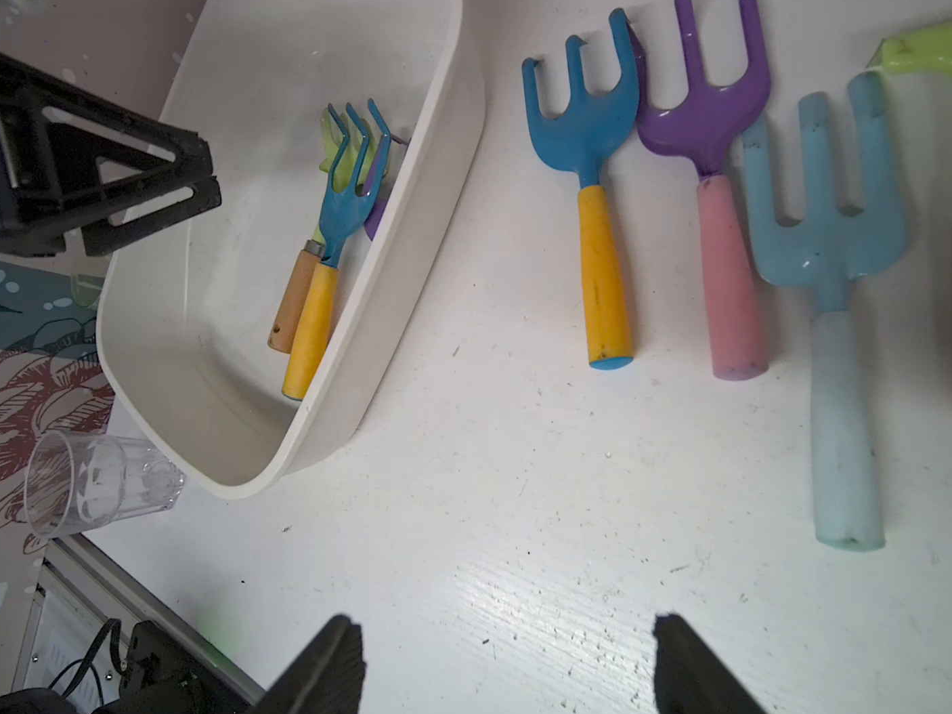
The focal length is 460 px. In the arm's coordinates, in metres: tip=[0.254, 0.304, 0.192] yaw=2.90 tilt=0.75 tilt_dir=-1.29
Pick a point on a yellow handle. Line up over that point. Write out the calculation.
Yellow handle: at (600, 264)
Where the gripper would land: (638, 528)
Offset right in the picture ≈ -0.011 m
Offset up in the picture ≈ 0.139 m
Picture right, in the arm's axes = (cos(yaw), sin(yaw)) = (cos(2.90), sin(2.90)) = (-0.971, 0.239)
Picture up, in the arm's axes = (-sin(yaw), cos(yaw)) = (-0.239, -0.971)
Move = offset right × picture right + offset up × picture up = -0.011 × (-0.971, 0.239) + 0.139 × (-0.239, -0.971) = (-0.023, -0.138) m
Goal = tip + move = (0.254, 0.304) + (-0.023, -0.138) = (0.231, 0.166) m
Distance to move = √((-0.023)² + (-0.138)²) = 0.140 m
Lined up before moving (within 0.02 m)? 0.140 ≥ 0.02, so no
